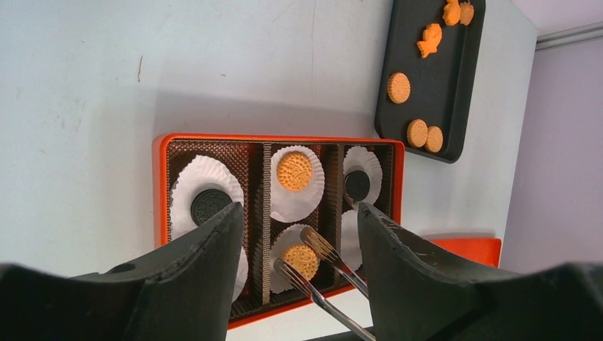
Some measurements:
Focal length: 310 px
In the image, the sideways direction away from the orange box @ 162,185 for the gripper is right.
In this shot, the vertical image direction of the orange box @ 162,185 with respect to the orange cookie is up.
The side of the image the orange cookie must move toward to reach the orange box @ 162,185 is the left.
